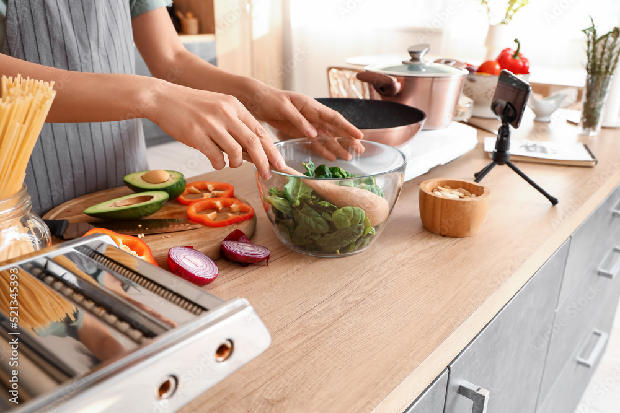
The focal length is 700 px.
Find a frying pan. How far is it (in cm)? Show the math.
Location: (379, 119)
Edge pixels: (317, 99), (420, 129)
Size in the image = sqrt((420 - 317)^2 + (129 - 99)^2) = 107 px
Physical size: about 21.8 cm
Depth = focal length * physical size / size in the image = 700 * 21.8 / 107 = 142.6 cm
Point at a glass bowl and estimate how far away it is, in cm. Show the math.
Location: (322, 213)
Edge pixels: (272, 225), (405, 155)
Size in the image = sqrt((405 - 272)^2 + (225 - 155)^2) = 150 px
Physical size: about 24.0 cm
Depth = focal length * physical size / size in the image = 700 * 24.0 / 150 = 112.0 cm
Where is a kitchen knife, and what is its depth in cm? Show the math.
Location: (120, 226)
Edge pixels: (49, 228), (202, 225)
Size in the image = sqrt((202 - 49)^2 + (228 - 225)^2) = 153 px
Physical size: about 25.5 cm
Depth = focal length * physical size / size in the image = 700 * 25.5 / 153 = 116.7 cm
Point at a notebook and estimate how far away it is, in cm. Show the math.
Location: (547, 152)
Edge pixels: (484, 145), (596, 157)
Size in the image = sqrt((596 - 484)^2 + (157 - 145)^2) = 113 px
Physical size: about 25.9 cm
Depth = focal length * physical size / size in the image = 700 * 25.9 / 113 = 160.4 cm
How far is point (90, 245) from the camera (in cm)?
84.7
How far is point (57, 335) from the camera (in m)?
0.748
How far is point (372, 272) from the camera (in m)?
1.105
